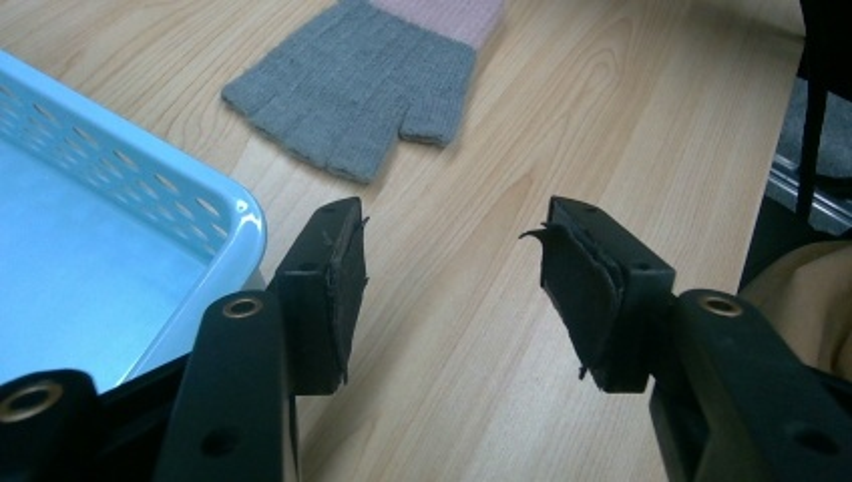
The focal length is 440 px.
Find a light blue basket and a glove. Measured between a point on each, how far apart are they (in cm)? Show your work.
Light blue basket: at (133, 229), depth: about 19.1 cm
Glove: at (358, 85), depth: about 23.4 cm
Difference across the image: about 12.2 cm
Depth difference = 23.4 - 19.1 = 4.3 cm
Distance = sqrt(difference across the image^2 + depth difference^2) = sqrt(12.2^2 + 4.3^2) = 12.9 cm
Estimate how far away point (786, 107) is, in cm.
28.4
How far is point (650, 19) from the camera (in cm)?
30.0
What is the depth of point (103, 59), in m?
0.227
